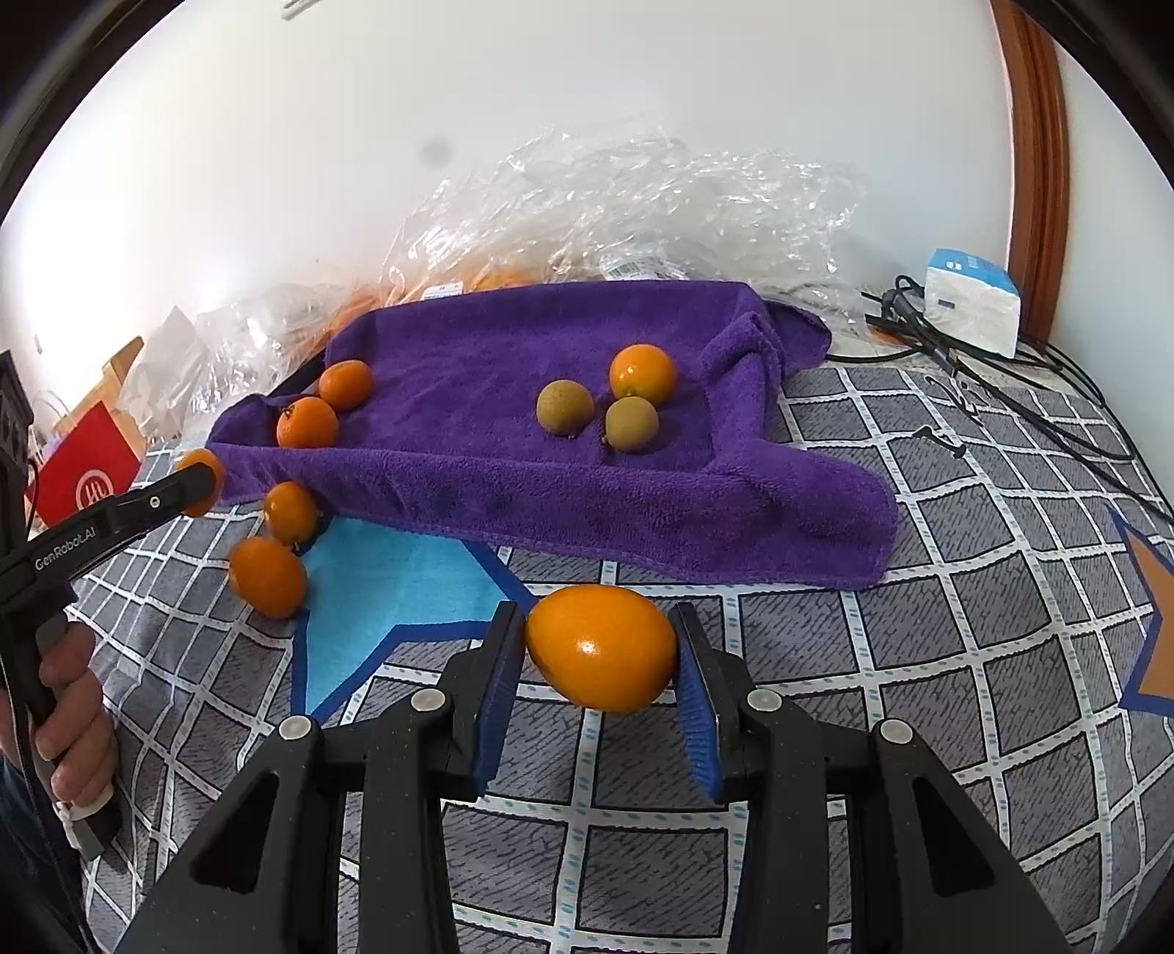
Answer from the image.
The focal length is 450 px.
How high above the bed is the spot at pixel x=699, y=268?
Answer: It's 3.3 cm up.
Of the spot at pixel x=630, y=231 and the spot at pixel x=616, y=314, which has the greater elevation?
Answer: It's the spot at pixel x=630, y=231.
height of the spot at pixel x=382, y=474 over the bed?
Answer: It's 3.1 cm up.
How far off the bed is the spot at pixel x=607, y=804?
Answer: It's 0.0 cm up.
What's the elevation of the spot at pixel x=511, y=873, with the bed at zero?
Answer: Its height is 0.0 cm.
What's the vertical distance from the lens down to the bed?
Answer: It's 12.9 cm up.
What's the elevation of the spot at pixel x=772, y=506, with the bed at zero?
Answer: It's 2.7 cm up.
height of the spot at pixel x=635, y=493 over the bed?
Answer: It's 3.2 cm up.
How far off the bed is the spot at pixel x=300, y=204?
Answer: It's 18.7 cm up.
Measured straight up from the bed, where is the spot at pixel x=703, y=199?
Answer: Its height is 8.3 cm.
